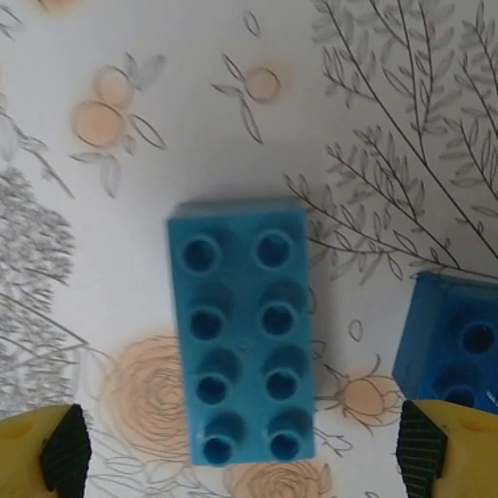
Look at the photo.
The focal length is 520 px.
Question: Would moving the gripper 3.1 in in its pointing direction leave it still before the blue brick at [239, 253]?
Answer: nope

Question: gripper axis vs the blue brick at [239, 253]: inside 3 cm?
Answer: yep

